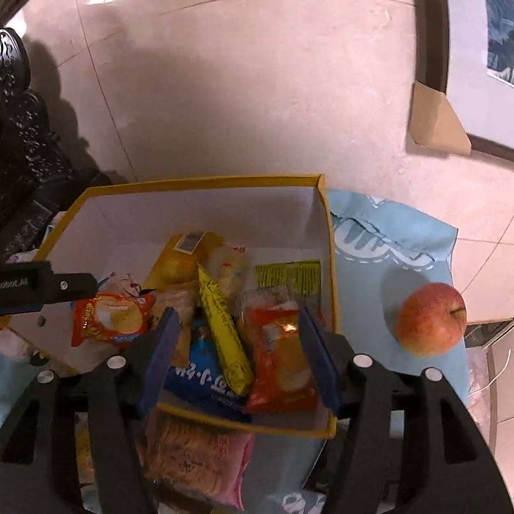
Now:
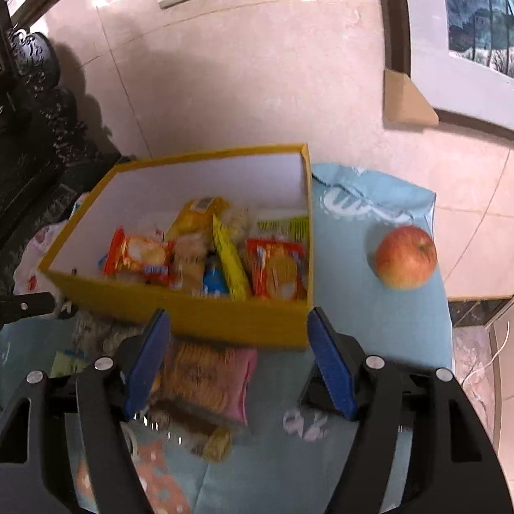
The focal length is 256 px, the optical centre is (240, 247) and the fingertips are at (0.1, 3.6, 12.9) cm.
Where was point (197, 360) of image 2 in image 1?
[185, 442]
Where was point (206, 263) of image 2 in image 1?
[193, 328]
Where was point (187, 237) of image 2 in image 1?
[169, 293]
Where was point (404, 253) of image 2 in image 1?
[436, 323]
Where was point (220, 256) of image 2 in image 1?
[210, 325]
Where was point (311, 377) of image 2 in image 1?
[315, 462]
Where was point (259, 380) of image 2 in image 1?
[256, 468]
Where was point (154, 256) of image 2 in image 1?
[128, 321]
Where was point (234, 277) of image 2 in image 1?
[229, 357]
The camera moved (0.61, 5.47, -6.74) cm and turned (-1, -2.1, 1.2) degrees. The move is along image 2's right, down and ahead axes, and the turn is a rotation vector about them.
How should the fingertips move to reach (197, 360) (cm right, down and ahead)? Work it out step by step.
Same point in image 1: (185, 442)
Lens distortion: too large to triangulate
Depth by eye ≈ 24.8 cm
Right of the camera ≈ -4.5 cm
Down from the camera ≈ 11.8 cm
From the fingertips = (right, down, depth) - fingertips = (-4.5, 11.8, 24.8) - (0.1, 3.6, 12.9) = (-4.6, 8.2, 11.9) cm
Would closing now pinch that exact spot? no
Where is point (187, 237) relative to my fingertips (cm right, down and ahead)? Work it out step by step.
Same point in image 1: (169, 293)
Lens distortion: small
Corrected for the turn = (169, 293) rotated by (1, 2.1, -1.2) degrees = (180, 289)
Parallax in y = 289 - 237 = 52 px
Pixels from centre = 289 - 247 = 42 px
Depth = (focal length × move down - pixels from centre × move ahead) / parallax = (256 × 5.47 - 42 × (-6.74)) / 52 = (1400.32 - (-283.08)) / 52 = 1683.4 / 52 = 32.4 cm
Right of the camera = (x - centre x) × depth / focal length = (187 - 240) × 32.4 / 256 = -6.7 cm
Down from the camera = (y - centre y) × depth / focal length = (237 - 247) × 32.4 / 256 = -1.3 cm
From the fingertips = (right, down, depth) - fingertips = (-6.7, -1.3, 32.4) - (0.1, 3.6, 12.9) = (-6.8, -4.9, 19.5) cm
Would closing now pinch that exact spot? no
